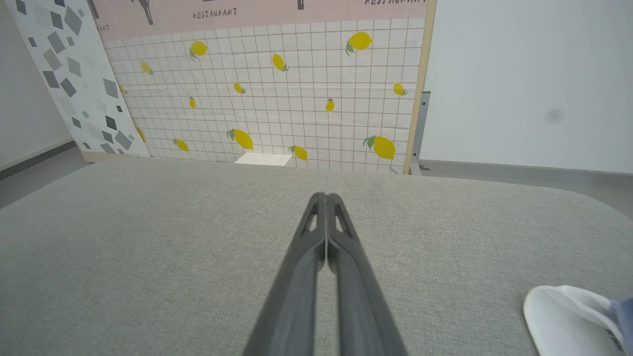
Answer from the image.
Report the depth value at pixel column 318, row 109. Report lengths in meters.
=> 0.912 m
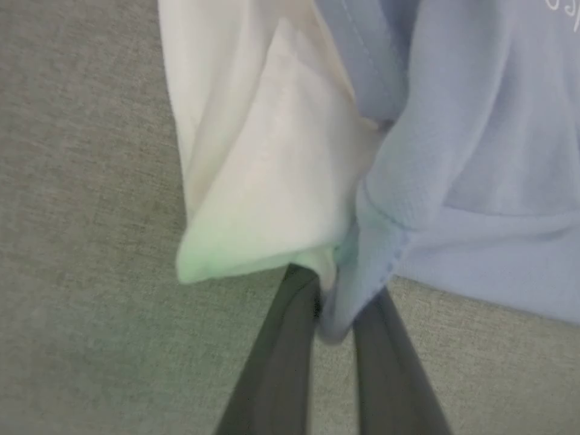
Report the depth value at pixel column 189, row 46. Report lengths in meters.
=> 0.097 m
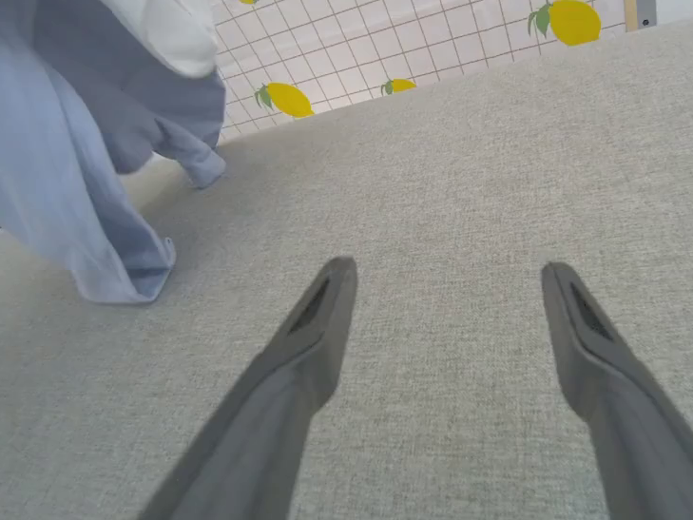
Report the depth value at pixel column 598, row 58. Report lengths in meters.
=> 0.296 m
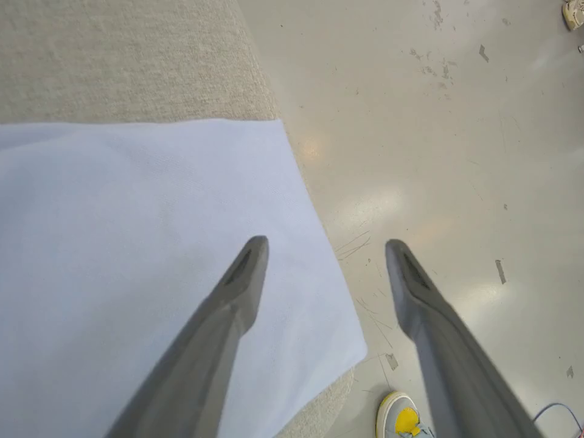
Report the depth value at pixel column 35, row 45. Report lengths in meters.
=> 0.149 m
